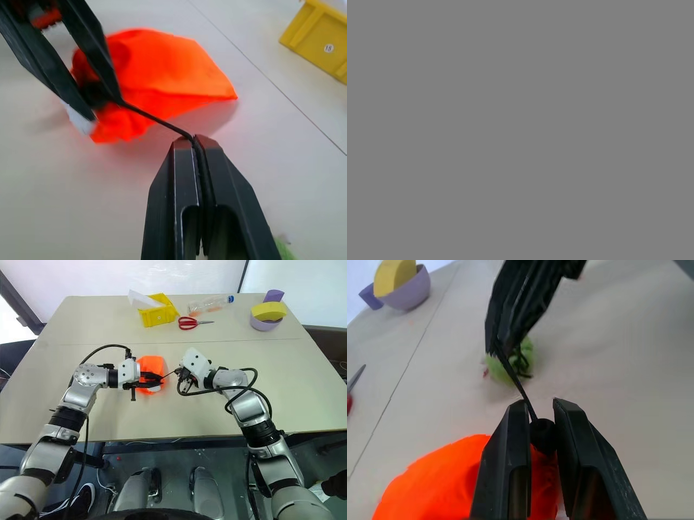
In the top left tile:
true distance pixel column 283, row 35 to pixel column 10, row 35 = 40 centimeters
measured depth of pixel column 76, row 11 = 11 centimeters
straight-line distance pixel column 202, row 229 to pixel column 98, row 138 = 10 centimeters
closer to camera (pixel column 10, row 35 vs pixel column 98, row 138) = Pixel column 10, row 35
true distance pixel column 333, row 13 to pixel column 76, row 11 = 38 centimeters
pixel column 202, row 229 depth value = 6 centimeters
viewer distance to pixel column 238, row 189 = 6 centimeters
